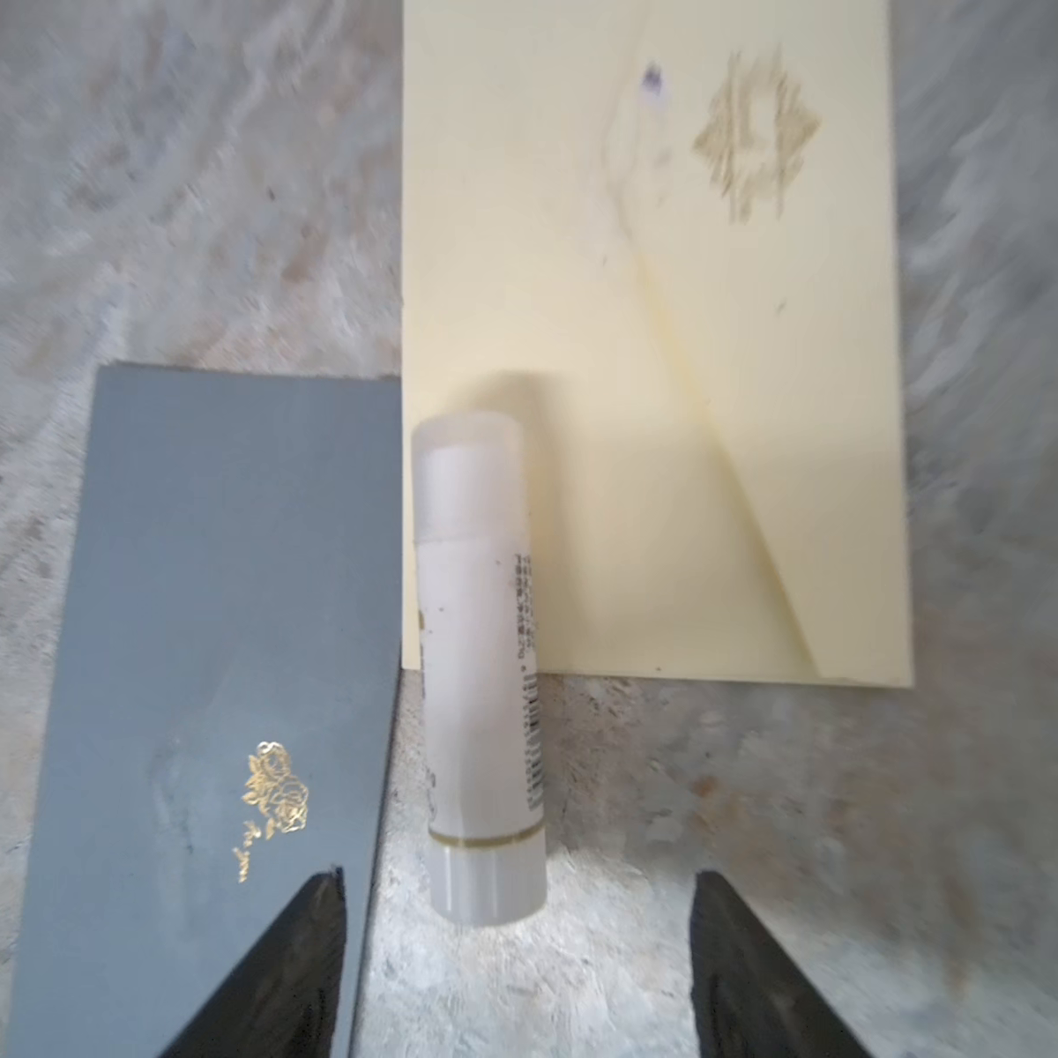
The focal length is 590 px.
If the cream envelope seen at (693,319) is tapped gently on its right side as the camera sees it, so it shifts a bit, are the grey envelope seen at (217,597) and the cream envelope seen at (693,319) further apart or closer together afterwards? closer together
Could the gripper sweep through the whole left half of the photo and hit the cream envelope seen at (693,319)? no
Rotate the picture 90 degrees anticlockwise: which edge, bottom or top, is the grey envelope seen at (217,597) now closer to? bottom
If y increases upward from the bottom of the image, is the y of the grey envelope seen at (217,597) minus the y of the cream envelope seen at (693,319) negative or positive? negative
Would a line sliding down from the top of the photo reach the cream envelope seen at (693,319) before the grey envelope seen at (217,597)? yes
